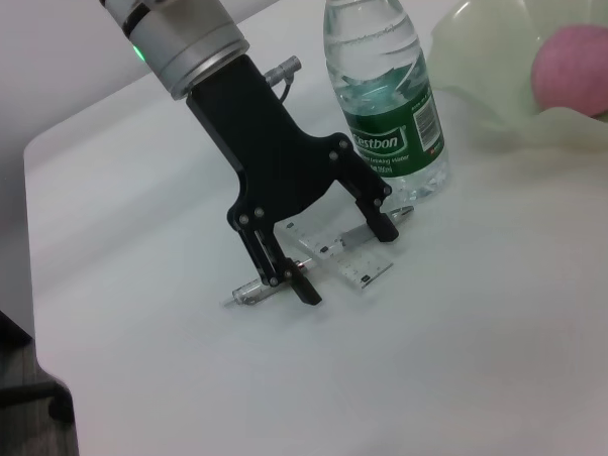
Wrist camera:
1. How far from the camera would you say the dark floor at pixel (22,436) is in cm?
136.8 cm
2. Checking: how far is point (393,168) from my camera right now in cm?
40.5 cm
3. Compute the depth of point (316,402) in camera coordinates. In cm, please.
34.3 cm
